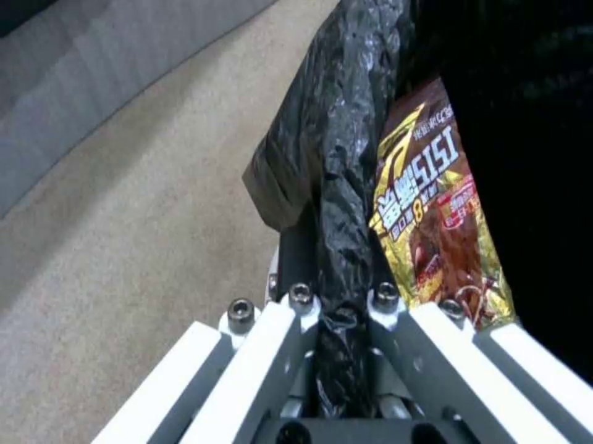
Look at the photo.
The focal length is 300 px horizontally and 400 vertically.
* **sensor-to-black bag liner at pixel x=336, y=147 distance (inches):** 4.2
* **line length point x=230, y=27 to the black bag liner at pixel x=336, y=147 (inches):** 25.4
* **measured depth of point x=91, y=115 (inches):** 19.9
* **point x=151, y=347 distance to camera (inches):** 15.3
